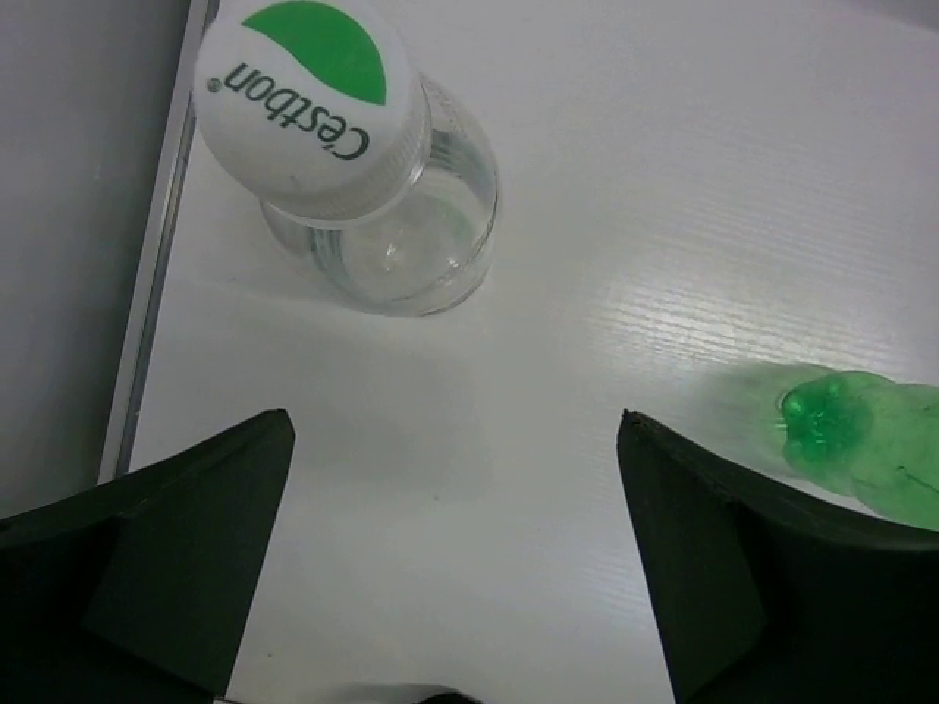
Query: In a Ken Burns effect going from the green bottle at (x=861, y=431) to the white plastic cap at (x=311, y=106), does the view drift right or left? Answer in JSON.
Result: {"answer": "left"}
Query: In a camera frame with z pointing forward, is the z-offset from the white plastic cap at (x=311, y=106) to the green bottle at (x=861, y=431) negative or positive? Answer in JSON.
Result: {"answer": "positive"}
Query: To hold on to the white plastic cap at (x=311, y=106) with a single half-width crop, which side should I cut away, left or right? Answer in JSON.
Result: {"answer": "right"}
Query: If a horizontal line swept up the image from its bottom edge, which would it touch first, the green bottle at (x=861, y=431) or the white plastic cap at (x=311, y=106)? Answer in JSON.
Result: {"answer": "the green bottle"}
